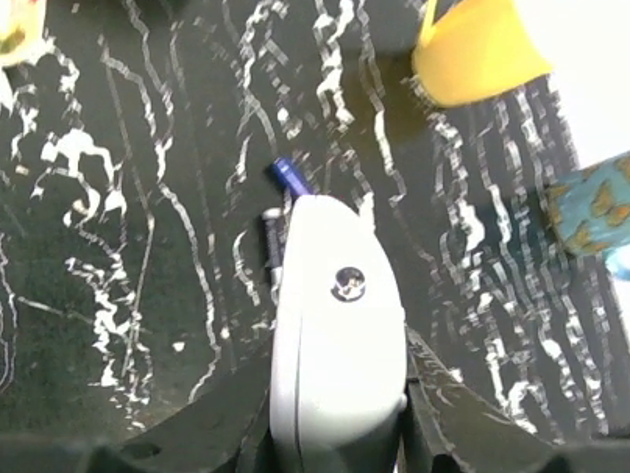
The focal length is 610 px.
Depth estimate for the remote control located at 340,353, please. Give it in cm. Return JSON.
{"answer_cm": 8.7}
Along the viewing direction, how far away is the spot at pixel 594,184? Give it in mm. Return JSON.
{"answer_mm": 558}
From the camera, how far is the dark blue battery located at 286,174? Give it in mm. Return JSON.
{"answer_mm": 358}
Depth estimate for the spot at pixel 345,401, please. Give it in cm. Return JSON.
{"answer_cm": 8.7}
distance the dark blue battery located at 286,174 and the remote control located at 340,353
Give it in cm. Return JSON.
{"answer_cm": 27.6}
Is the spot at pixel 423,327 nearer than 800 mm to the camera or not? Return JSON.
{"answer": true}
